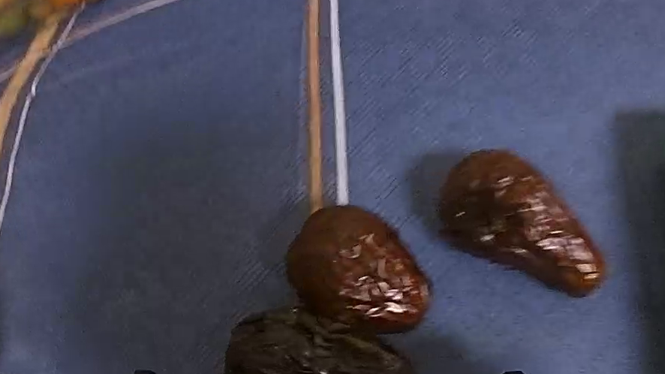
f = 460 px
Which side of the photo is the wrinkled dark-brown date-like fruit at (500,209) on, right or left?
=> Right
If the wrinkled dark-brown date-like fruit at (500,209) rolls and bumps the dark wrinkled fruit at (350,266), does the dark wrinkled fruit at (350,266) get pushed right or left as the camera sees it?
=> Left
